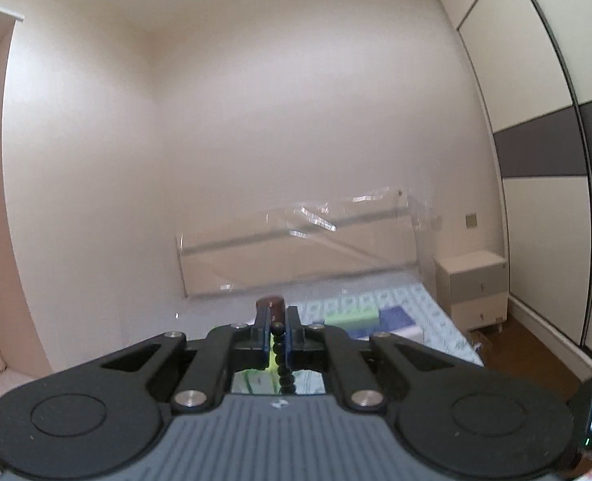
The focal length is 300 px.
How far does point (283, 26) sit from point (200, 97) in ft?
2.607

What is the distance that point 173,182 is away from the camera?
2.015 m

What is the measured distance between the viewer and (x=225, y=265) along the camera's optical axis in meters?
1.981

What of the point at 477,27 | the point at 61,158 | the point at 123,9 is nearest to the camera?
the point at 61,158

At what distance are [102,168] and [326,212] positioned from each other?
4.400ft

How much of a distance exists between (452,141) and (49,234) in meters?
2.280

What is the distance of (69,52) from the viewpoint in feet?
3.415

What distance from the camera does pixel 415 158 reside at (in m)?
1.751

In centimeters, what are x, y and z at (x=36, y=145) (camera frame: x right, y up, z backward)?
(-113.8, 42.2, -91.0)

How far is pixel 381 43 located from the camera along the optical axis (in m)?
1.657

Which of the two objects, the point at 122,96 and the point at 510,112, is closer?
the point at 510,112

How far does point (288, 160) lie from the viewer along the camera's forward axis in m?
1.877

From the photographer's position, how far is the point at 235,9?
1756mm

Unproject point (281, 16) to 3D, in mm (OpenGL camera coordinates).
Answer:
(-80, 1608, -1726)

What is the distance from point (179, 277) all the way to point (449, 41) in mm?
2556

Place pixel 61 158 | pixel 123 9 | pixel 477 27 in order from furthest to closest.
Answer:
pixel 123 9 → pixel 477 27 → pixel 61 158

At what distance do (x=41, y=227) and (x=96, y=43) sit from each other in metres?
1.222

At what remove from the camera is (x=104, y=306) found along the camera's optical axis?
124.9 centimetres

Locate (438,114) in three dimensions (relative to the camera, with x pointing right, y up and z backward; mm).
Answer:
(931, 808, -1679)

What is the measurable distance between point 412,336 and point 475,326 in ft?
3.332

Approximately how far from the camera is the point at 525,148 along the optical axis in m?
1.248

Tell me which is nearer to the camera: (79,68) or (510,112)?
(79,68)
